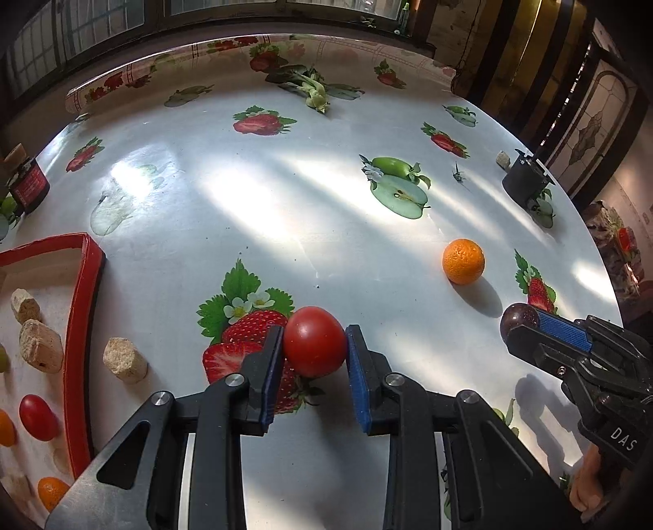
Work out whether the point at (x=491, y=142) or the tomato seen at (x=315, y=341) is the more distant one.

the point at (x=491, y=142)

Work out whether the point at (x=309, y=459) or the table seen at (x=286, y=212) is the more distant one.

the table seen at (x=286, y=212)

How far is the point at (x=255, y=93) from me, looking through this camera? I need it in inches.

12.4 inches

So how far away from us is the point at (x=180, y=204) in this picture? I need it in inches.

7.1 inches

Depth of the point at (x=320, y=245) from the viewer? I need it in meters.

0.175 meters

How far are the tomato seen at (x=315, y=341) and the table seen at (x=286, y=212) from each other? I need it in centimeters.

11.4 centimeters

